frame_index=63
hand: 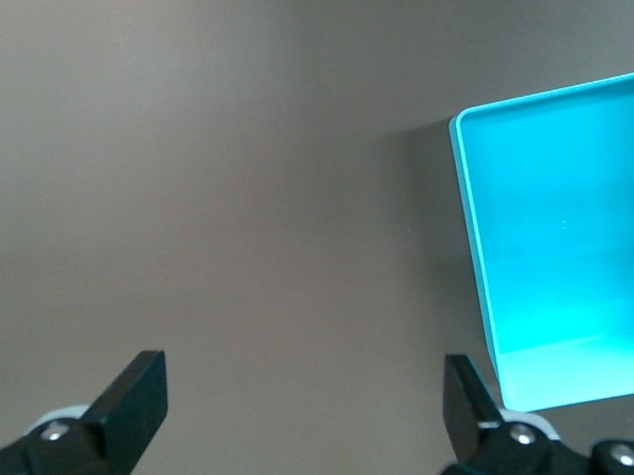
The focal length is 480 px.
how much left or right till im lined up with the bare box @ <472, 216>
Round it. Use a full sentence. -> In the left-right direction, the bare box @ <472, 216> is displaced from the claw by 15 cm to the right.
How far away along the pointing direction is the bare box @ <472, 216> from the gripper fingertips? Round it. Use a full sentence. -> Along the tool axis, the bare box @ <472, 216> sits beyond the tool tip by 33 cm.
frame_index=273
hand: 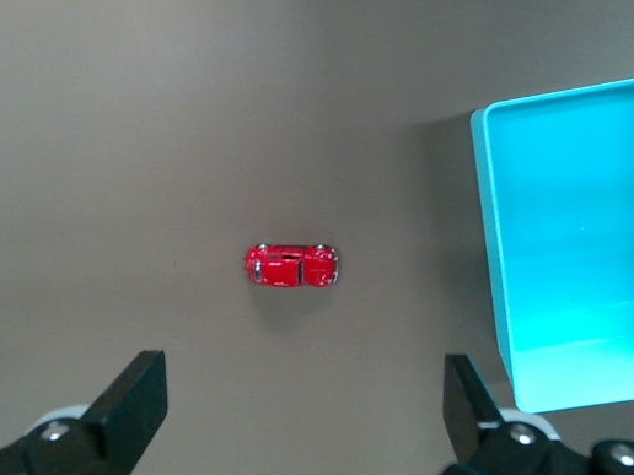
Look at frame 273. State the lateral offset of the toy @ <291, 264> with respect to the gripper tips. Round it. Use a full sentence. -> Compared with the fingertips, the toy @ <291, 264> sits off to the side by 4 cm to the left.
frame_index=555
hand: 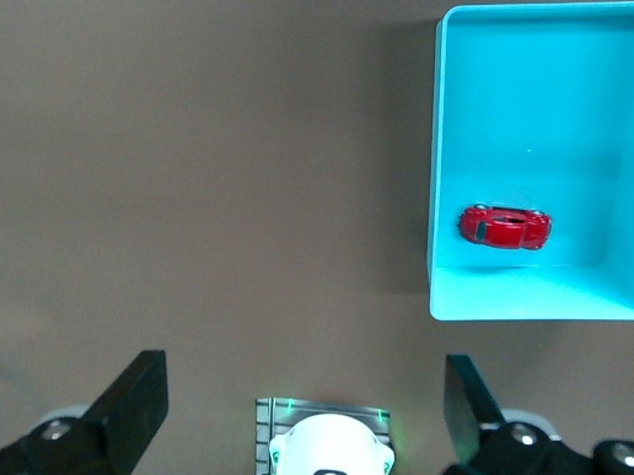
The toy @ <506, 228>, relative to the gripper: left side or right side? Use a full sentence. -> Relative to the gripper, the toy @ <506, 228> is on the right.
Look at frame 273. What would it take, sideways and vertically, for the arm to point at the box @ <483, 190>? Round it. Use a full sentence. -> Aligning the claw with the box @ <483, 190> in the gripper frame takes 17 cm to the right and 2 cm up.
